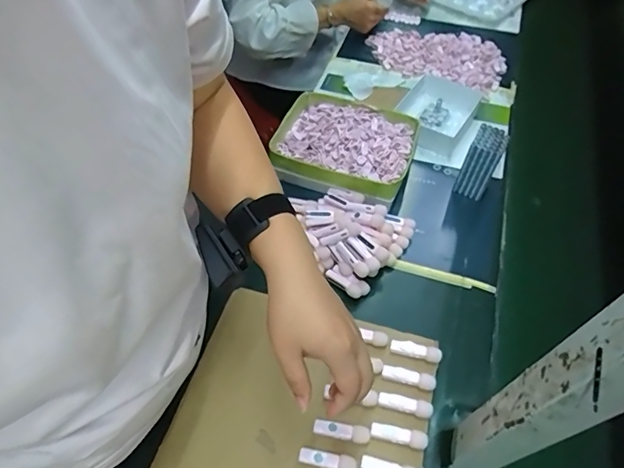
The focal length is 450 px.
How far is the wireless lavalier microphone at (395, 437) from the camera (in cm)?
52.8
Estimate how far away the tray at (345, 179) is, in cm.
81.4
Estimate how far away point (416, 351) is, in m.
0.58
